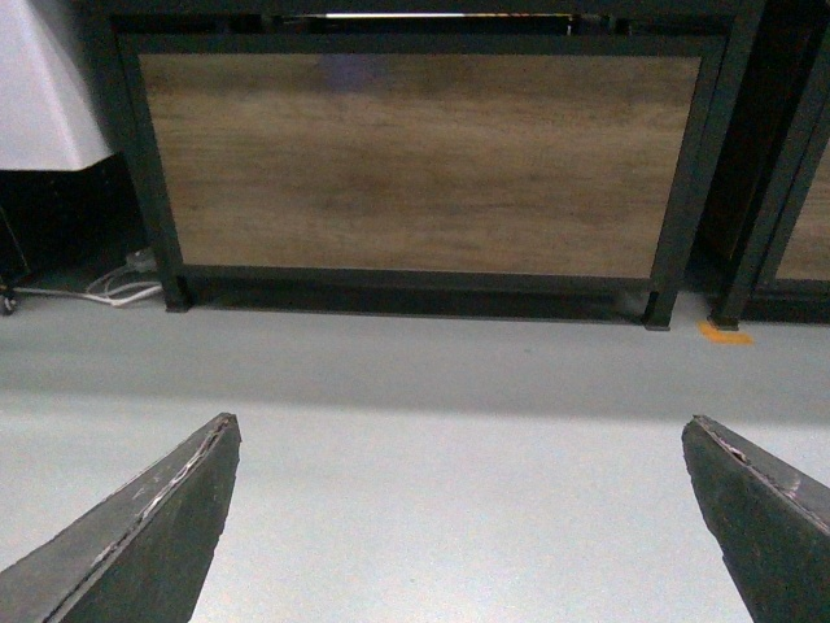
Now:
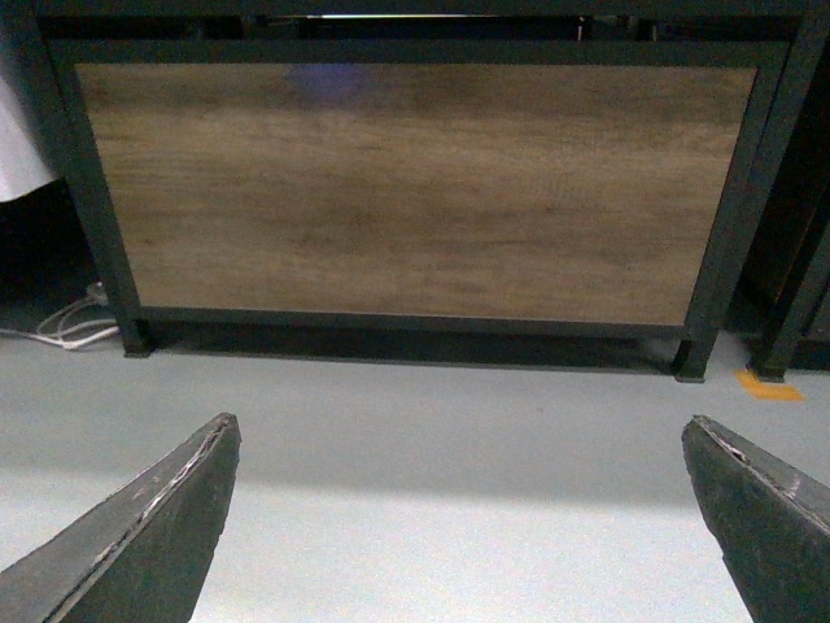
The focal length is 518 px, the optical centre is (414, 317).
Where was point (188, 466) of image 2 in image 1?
on the gripper
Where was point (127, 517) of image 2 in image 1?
on the gripper
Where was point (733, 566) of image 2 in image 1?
on the gripper
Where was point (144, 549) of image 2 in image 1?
on the gripper
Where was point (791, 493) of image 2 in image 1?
on the gripper
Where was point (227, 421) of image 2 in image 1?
on the gripper
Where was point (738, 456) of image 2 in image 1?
on the gripper
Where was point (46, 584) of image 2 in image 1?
on the gripper
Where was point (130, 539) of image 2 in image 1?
on the gripper
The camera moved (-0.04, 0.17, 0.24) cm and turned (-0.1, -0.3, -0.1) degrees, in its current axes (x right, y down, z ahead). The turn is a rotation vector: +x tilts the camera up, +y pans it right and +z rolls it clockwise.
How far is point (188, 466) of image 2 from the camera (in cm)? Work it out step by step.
Match in image 1: it moves with the camera, so can't triangulate
Estimated depth ~ 8.1 cm
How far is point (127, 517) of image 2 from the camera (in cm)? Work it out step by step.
Match in image 1: it moves with the camera, so can't triangulate
Estimated depth ~ 7.0 cm
